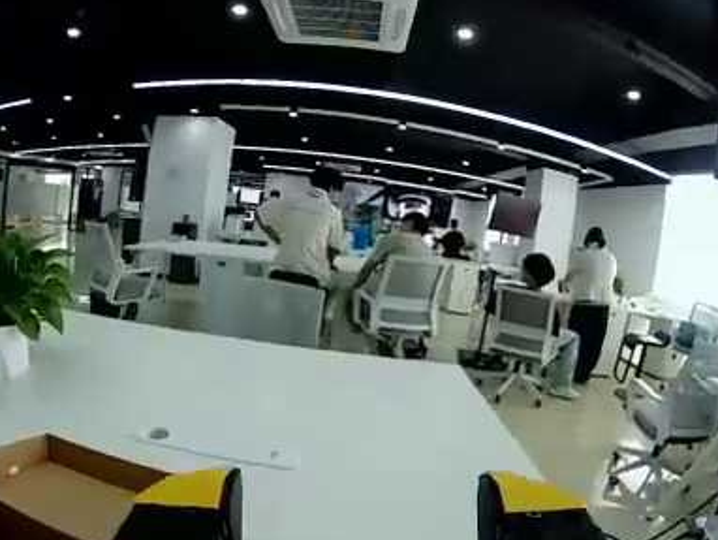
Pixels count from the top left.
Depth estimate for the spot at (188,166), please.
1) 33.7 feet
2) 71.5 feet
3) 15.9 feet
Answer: 3
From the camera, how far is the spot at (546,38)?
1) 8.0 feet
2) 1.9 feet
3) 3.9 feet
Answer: 1
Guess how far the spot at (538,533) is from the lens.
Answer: 0.2 feet.
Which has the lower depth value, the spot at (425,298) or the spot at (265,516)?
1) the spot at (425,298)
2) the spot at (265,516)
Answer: 2
